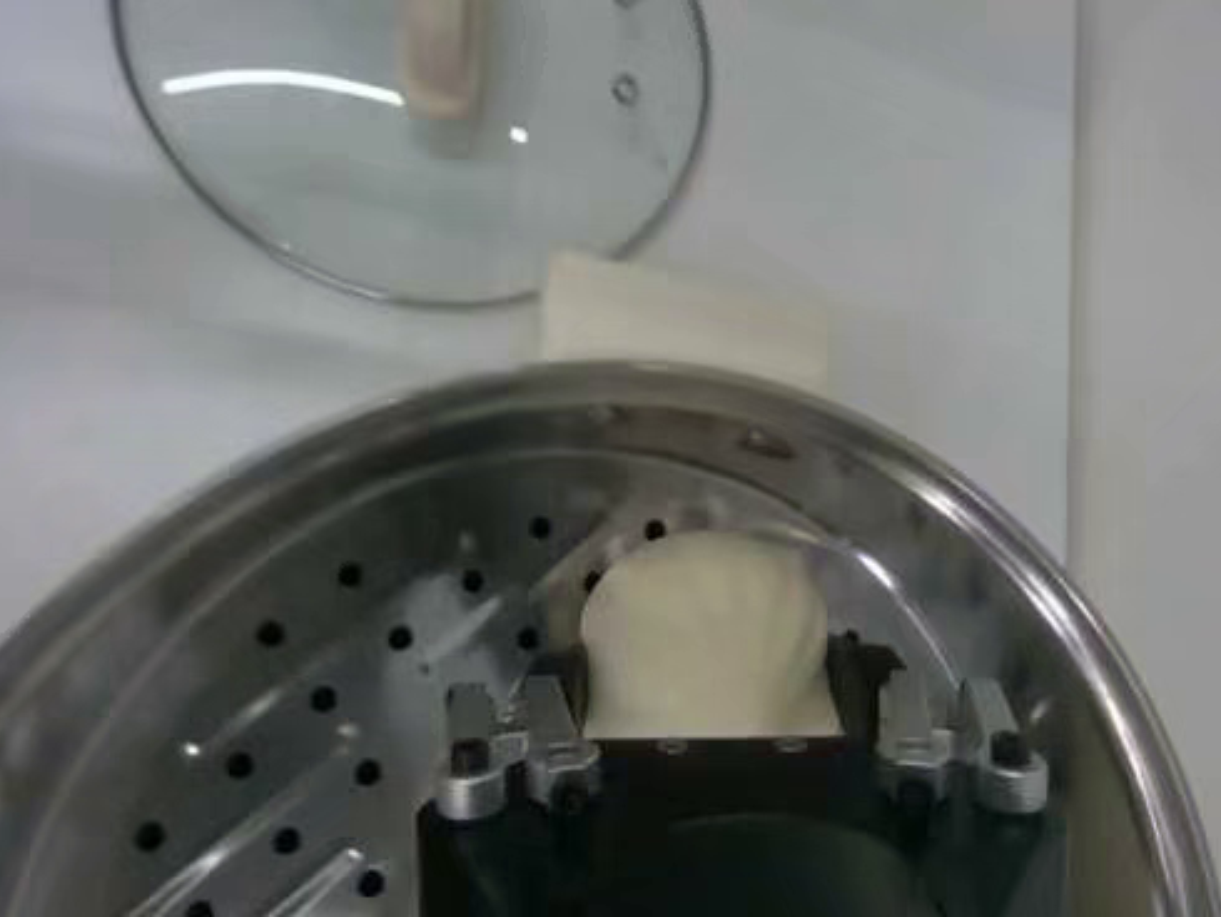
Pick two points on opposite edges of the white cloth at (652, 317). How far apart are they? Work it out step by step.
Actual size ~ 7.7 cm
Edges: (539, 304), (826, 339)
Apparent size = sqrt((826 - 539)**2 + (339 - 304)**2) = 289 px
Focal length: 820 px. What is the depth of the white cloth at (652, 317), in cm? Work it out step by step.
Distance from the camera = focal length * actual size / apparent size = 820 * 7.7 / 289 = 21.8 cm
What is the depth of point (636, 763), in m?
0.156
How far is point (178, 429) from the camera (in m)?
0.353
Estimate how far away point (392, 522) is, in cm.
22.6
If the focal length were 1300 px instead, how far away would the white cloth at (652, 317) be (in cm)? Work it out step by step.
Distance from the camera = focal length * actual size / apparent size = 1300 * 7.7 / 289 = 34.6 cm
